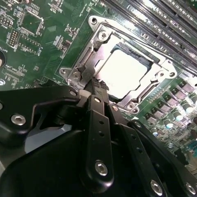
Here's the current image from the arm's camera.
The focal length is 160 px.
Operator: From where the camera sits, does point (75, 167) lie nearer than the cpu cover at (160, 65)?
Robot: yes
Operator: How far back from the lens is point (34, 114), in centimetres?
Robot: About 8 cm from the camera.
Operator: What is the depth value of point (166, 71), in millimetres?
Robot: Somewhere near 162 mm.
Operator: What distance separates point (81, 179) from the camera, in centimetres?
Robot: 6 cm, roughly.
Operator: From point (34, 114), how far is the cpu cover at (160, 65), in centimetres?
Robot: 13 cm or so.
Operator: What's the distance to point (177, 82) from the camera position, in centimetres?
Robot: About 18 cm.
